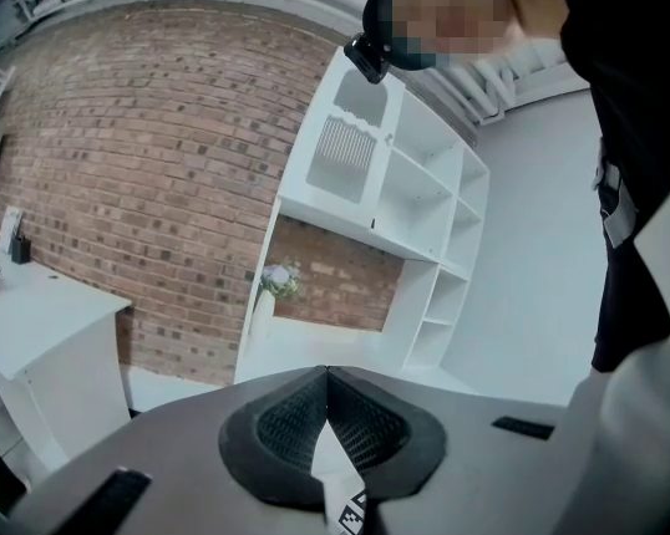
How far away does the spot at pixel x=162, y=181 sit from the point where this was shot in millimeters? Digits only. 552
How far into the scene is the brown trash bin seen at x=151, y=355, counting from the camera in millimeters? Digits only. no brown trash bin in view
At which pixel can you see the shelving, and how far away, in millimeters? x=422, y=219, 879 millimetres
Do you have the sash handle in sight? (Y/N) N
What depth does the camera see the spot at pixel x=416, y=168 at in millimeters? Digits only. 650
